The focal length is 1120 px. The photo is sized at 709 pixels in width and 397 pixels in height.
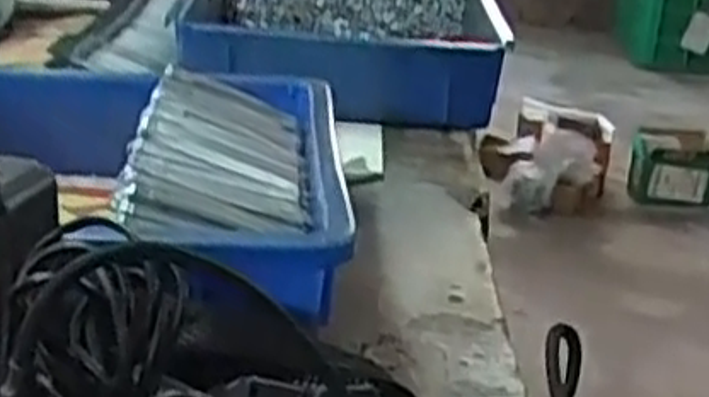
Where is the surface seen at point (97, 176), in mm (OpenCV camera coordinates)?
(-165, -14, 718)

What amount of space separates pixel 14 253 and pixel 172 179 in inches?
6.79

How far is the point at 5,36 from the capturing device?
1.070 m

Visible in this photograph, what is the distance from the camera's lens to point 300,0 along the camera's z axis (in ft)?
3.710

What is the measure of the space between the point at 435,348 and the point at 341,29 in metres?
0.608

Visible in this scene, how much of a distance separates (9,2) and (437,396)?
69.6 centimetres

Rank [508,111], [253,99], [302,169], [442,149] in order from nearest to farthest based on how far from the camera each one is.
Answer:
[302,169] → [253,99] → [442,149] → [508,111]

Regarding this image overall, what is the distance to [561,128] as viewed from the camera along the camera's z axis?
2.429m

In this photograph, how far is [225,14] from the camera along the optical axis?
114.4 centimetres

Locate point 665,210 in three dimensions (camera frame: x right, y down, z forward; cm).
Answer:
(71.6, 2.7, 257.2)

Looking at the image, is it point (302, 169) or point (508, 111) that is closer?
point (302, 169)

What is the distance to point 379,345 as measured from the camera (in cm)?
56.0

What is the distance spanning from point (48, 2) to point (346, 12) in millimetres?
303

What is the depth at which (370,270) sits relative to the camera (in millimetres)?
625

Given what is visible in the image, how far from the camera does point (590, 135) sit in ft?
8.128

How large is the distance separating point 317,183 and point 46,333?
0.248m

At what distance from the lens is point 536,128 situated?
244.1cm

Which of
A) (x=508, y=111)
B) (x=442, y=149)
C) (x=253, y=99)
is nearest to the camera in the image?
(x=253, y=99)

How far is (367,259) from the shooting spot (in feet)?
2.067

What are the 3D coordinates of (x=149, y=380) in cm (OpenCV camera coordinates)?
(-6.6, 5.8, 35.7)

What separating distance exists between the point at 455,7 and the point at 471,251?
0.531 meters

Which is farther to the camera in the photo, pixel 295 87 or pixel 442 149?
pixel 442 149
